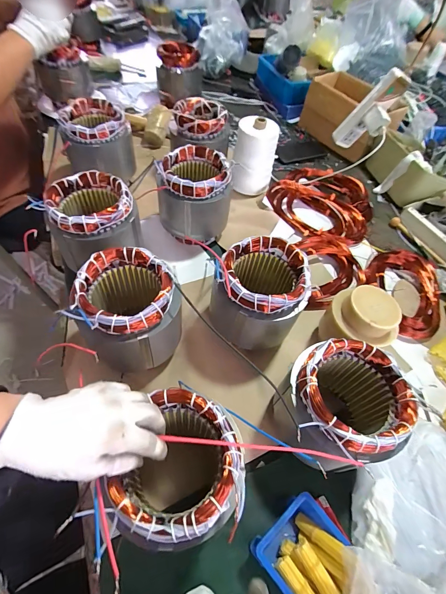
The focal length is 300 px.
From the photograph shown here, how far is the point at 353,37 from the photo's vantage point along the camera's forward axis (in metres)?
1.096

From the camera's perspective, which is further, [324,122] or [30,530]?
[324,122]

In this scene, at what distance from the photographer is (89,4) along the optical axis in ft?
4.244

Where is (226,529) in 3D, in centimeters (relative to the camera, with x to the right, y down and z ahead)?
(0.4, 32.3, 40.7)

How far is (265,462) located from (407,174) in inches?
32.74

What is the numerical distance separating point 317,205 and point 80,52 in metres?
0.887

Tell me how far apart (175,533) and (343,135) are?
0.888 metres

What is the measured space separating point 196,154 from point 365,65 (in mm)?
829

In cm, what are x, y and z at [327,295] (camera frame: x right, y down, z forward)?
(22.5, -0.3, 65.8)

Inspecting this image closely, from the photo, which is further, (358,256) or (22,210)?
(22,210)

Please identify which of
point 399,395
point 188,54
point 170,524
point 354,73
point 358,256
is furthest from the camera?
point 354,73

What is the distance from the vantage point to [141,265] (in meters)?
0.472

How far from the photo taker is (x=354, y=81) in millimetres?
1076

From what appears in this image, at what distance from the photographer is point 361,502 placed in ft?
1.383

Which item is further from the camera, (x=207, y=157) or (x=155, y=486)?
(x=207, y=157)

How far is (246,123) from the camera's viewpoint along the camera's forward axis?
0.764 meters

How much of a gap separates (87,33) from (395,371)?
5.925 ft

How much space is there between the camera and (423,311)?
2.141ft

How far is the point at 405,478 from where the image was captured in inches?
16.85

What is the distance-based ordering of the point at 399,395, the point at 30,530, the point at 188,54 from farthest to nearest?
the point at 188,54 → the point at 30,530 → the point at 399,395

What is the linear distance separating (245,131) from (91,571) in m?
0.875

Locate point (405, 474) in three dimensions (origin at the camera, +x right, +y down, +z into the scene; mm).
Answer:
(263, 257, 432)

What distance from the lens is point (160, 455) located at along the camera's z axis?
28.7 cm
